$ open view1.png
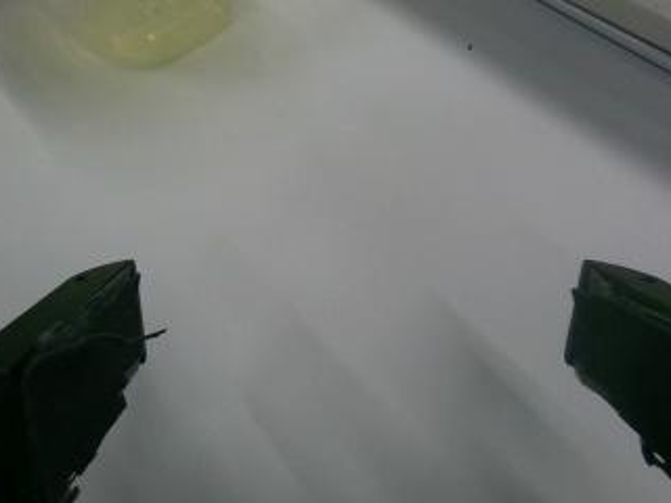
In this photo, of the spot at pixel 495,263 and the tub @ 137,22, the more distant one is the tub @ 137,22.
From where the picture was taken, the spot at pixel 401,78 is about 175mm away.
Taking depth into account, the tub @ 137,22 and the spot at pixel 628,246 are 208mm apart.
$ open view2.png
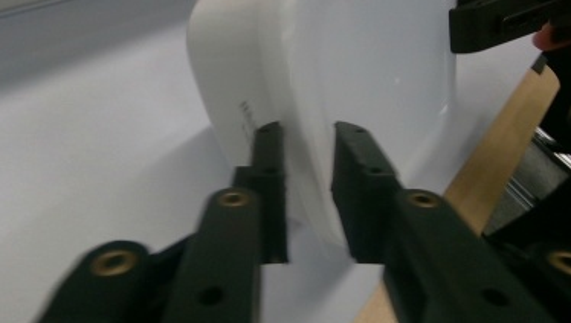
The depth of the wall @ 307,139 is 118mm.
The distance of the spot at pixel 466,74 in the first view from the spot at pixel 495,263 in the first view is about 80mm.
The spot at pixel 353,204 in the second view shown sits 86mm from the camera.
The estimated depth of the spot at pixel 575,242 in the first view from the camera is 142mm.
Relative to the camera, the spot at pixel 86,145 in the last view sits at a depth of 161mm.
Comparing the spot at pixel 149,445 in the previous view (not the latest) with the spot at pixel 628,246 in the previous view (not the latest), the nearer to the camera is the spot at pixel 149,445 in the previous view (not the latest).
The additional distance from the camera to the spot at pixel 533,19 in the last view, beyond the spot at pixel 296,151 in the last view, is 29mm.
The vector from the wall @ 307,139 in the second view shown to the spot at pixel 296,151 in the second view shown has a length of 6mm.
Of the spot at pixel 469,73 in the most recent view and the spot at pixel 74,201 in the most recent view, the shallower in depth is the spot at pixel 74,201 in the most recent view.
